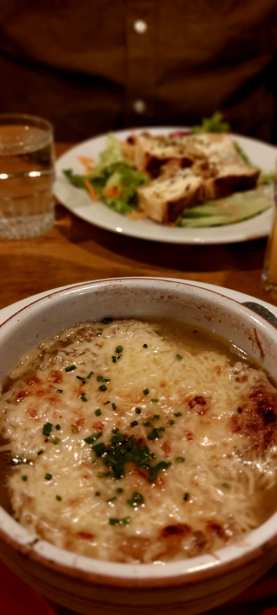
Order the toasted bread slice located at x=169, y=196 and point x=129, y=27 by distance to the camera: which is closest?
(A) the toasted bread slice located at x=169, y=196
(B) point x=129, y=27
(A)
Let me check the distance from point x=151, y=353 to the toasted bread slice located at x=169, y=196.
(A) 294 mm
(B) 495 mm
(A)
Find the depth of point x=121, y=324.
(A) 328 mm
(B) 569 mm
(B)
